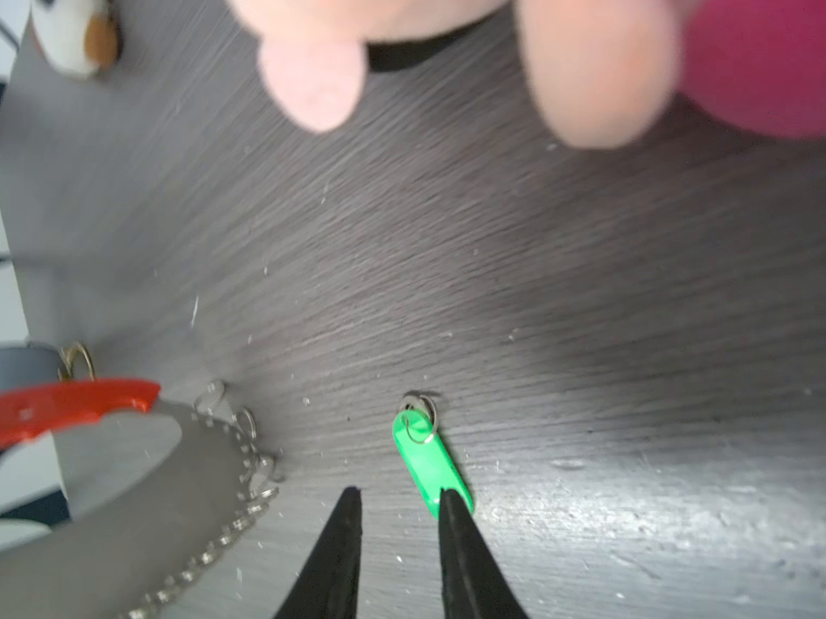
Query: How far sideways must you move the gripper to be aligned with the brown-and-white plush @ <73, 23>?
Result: 220 mm left.
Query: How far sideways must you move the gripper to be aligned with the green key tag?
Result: 14 mm right.
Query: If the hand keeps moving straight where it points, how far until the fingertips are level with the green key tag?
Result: Approximately 42 mm.
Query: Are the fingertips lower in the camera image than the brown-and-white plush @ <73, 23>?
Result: Yes.
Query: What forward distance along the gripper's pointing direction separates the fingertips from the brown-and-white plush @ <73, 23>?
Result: Approximately 242 mm.
